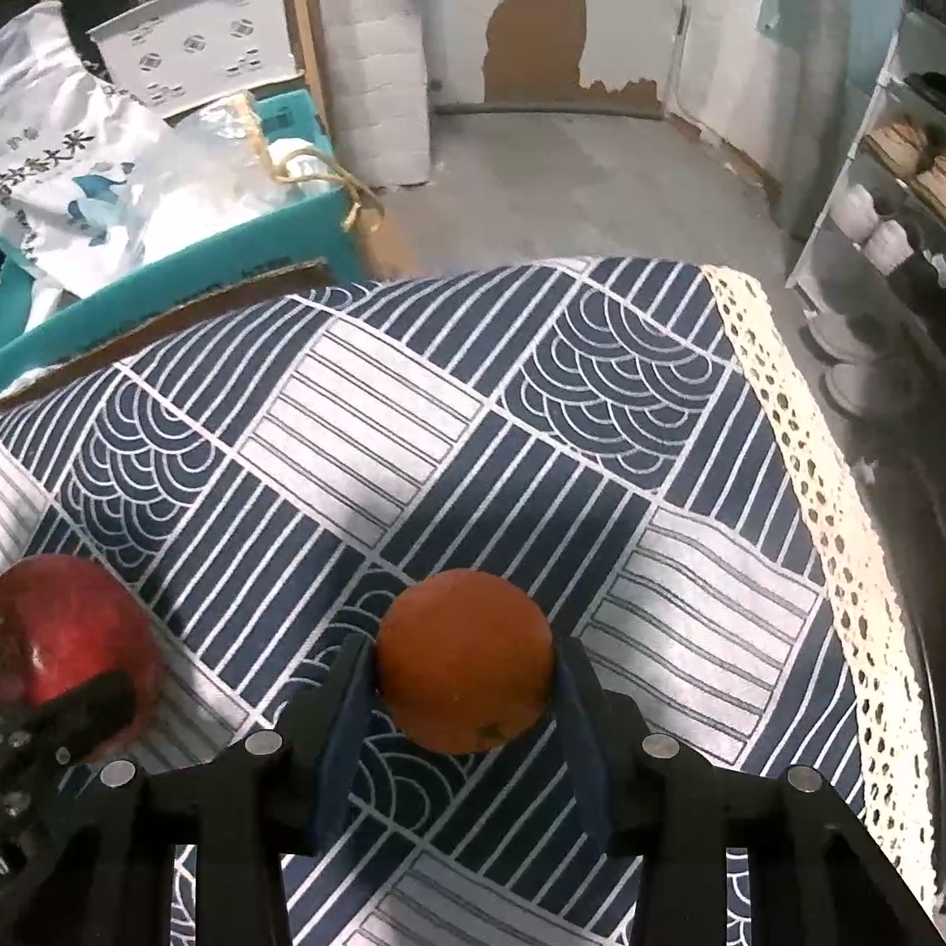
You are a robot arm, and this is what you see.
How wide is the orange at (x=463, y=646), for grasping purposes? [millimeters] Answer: 40mm or so.
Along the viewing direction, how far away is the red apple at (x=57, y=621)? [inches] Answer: It's roughly 4.5in from the lens.
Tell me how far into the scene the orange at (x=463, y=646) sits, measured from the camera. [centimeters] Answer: It's 10.5cm away.
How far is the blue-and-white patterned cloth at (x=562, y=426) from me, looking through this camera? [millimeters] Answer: Maybe 188mm.
